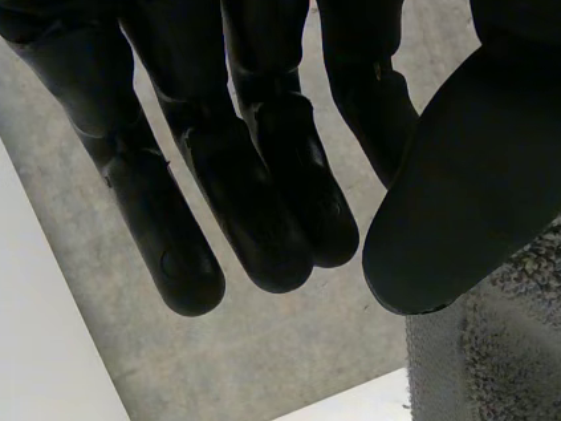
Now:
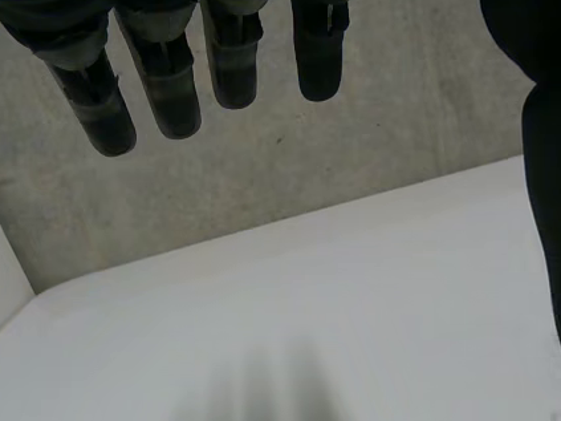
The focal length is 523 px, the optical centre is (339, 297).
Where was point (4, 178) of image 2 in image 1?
[129, 369]
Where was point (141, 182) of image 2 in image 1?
[245, 359]
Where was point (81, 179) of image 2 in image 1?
[194, 363]
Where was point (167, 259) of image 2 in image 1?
out of view
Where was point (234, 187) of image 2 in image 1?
[328, 354]
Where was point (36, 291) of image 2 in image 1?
out of view
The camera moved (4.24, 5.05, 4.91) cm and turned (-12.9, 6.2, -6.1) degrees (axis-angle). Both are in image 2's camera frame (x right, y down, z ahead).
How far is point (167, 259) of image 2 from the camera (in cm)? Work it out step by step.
In image 1: out of view, so can't triangulate
Estimated depth: about 64.7 cm
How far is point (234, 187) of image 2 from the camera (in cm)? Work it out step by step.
In image 1: (328, 354)
Lens distortion: small
With the camera's turn undone = (328, 354) rotated by (12.9, -6.2, 6.1) degrees = (271, 231)
Parallax in y = 231 - 187 = 44 px
Pixels from centre = 231 - 297 = -66 px
Depth = (focal length * move down - pixels from centre * move ahead) / parallax = (523 * 5.05 - (-66) * 4.91) / 44 = (2641.15 - (-324.06)) / 44 = 2965.21 / 44 = 67.4 cm
